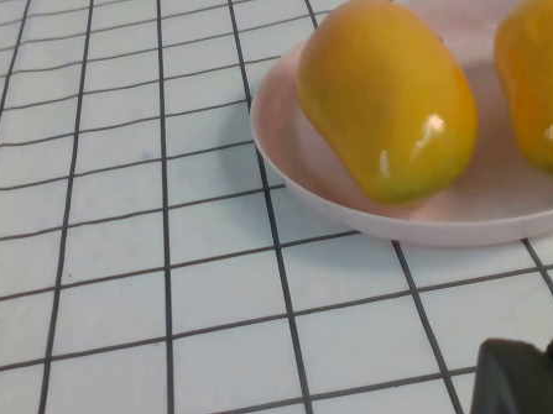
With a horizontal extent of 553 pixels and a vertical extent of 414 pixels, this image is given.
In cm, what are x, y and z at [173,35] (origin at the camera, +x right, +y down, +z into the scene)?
(-6.5, -10.9, 47.7)

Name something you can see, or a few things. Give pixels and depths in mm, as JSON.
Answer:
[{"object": "pink plate", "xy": [449, 213], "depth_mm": 310}]

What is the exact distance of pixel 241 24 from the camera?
1.556ft

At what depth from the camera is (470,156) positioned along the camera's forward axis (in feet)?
0.987

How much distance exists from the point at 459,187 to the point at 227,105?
5.59 inches

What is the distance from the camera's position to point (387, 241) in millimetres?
308

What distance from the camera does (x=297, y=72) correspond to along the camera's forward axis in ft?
1.159

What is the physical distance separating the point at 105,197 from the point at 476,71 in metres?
0.197

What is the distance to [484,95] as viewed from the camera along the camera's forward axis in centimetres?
36.9

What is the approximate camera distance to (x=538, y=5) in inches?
12.75

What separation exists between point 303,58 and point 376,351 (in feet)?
0.489

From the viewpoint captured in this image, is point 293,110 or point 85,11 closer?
point 293,110

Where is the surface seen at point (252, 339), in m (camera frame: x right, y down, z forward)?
(-0.009, 0.050, 0.279)

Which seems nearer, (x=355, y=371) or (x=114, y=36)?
(x=355, y=371)

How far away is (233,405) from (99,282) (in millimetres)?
92

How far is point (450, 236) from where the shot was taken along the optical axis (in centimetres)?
28.6

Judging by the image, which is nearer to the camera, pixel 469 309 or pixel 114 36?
pixel 469 309

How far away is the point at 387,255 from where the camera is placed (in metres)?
0.302
